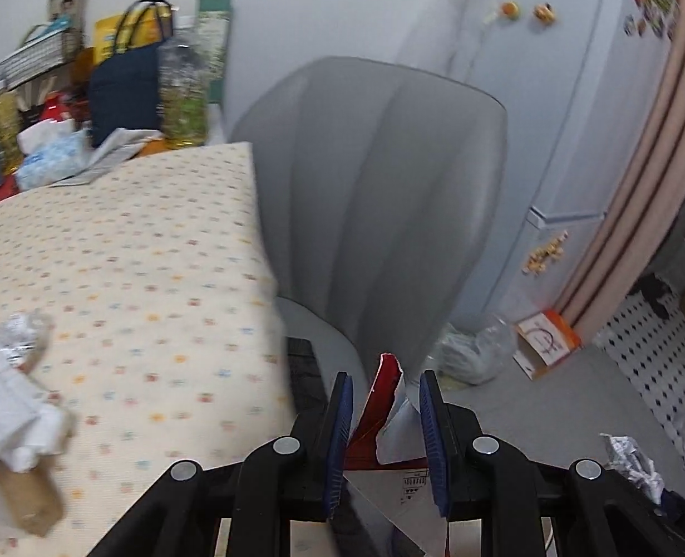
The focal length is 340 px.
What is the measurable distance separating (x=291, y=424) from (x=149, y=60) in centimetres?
62.8

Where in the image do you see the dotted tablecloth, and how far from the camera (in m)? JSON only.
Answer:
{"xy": [149, 273], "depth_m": 0.278}

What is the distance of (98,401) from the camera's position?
0.182 meters

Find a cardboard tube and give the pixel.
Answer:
(26, 496)

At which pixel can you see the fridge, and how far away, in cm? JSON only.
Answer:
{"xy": [578, 106], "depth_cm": 59.4}

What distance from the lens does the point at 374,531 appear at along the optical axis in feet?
2.295

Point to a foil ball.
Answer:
[18,332]

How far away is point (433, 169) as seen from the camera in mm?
419

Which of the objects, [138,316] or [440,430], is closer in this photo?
[440,430]

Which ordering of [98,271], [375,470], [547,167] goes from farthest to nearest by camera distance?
[547,167], [98,271], [375,470]

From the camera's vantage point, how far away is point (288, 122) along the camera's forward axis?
0.537 m

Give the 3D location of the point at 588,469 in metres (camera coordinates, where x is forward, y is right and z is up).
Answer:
(0.054, 0.055, -0.044)

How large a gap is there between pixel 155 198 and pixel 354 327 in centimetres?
38.9

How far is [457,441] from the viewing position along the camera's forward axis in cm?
7.7

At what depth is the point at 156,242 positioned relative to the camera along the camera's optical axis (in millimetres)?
313

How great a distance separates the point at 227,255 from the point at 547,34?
902 mm

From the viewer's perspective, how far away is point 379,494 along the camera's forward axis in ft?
0.375

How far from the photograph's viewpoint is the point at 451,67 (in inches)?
36.49

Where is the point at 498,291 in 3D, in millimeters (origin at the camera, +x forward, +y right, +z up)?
(994, 486, -38)

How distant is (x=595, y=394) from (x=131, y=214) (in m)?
1.504

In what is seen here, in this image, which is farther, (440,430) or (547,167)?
(547,167)
